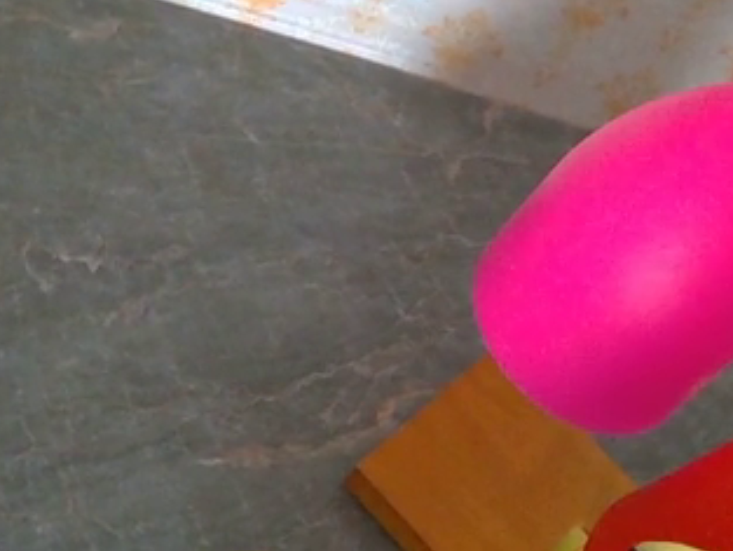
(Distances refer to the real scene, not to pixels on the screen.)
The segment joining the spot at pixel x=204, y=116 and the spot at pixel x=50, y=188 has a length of 11 centimetres.
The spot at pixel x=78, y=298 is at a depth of 45 centimetres.
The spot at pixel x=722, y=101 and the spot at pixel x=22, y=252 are 34 centimetres apart.
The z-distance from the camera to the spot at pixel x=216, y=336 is 47 centimetres.
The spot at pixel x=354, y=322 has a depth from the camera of 50 centimetres.
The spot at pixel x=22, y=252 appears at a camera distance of 45 centimetres.
